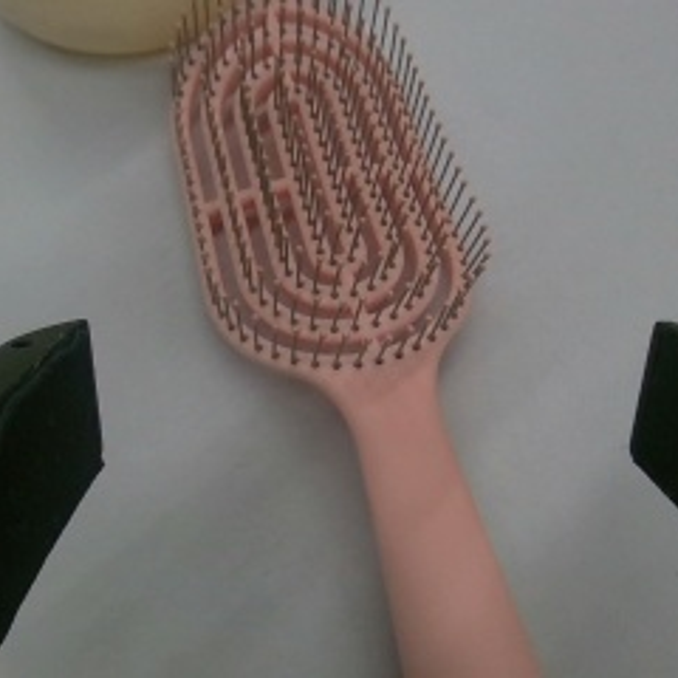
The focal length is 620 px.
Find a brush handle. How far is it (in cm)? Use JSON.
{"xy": [459, 625], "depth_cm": 12.0}
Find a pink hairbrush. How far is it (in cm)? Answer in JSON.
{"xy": [340, 244], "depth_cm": 16.6}
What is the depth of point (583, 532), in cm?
15.0
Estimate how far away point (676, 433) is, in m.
0.090
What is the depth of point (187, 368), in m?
0.163
